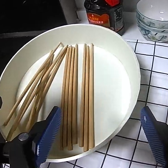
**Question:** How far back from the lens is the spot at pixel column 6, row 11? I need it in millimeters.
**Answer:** around 423 millimeters

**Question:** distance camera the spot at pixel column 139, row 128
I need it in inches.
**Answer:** around 9.2 inches

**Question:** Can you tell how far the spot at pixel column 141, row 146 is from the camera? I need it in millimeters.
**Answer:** around 215 millimeters

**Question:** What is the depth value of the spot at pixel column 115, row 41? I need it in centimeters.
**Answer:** around 26.9 centimeters

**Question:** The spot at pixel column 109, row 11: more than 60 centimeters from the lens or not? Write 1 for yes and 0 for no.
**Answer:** 0

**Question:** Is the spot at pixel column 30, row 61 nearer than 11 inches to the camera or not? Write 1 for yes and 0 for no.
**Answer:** 0

